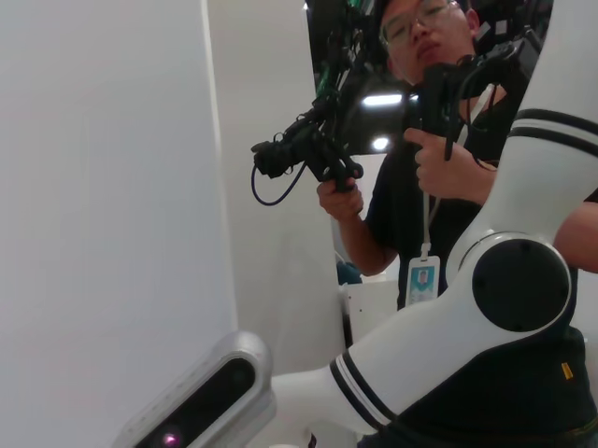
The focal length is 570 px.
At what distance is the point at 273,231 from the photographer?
1.553 metres

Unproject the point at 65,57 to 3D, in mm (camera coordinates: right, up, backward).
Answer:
(-276, 206, -699)

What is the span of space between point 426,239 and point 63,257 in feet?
2.138

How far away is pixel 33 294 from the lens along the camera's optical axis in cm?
65.6

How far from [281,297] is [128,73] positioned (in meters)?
0.919

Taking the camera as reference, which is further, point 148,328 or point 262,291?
point 262,291

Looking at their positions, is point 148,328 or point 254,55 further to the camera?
point 254,55

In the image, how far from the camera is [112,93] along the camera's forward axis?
695 mm

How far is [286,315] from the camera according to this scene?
59.73 inches

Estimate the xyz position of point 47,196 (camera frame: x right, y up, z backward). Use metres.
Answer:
(-0.288, 0.035, -0.673)

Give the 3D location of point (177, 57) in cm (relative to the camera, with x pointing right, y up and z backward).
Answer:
(-14.2, 20.9, -70.5)

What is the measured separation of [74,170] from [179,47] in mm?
198

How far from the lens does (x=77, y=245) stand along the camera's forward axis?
667 millimetres

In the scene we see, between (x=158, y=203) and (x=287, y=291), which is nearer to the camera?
(x=158, y=203)

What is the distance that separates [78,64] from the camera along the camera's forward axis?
0.698m

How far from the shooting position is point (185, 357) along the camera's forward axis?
2.165 ft

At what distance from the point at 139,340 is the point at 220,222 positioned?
0.164 meters

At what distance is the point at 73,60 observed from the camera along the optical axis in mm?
699

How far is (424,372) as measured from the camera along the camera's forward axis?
0.458 metres

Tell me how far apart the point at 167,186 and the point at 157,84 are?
0.418 ft
